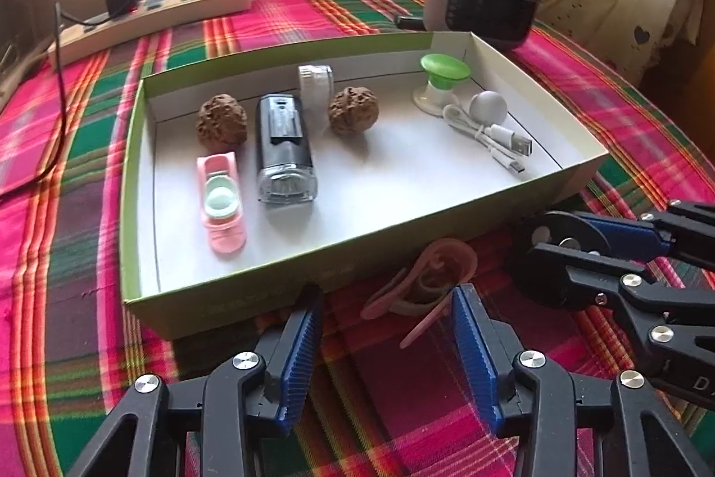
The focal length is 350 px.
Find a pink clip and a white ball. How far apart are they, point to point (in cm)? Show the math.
Pink clip: at (422, 288), depth ≈ 12.9 cm
White ball: at (488, 107), depth ≈ 20.3 cm
Difference across the image ≈ 10.4 cm
Depth difference = 20.3 − 12.9 = 7.4 cm
Distance = √(difference across the image² + depth difference²) = √(10.4² + 7.4²) = 12.8 cm
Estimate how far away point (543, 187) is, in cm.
15.4
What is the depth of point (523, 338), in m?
0.133
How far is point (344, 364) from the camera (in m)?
0.117
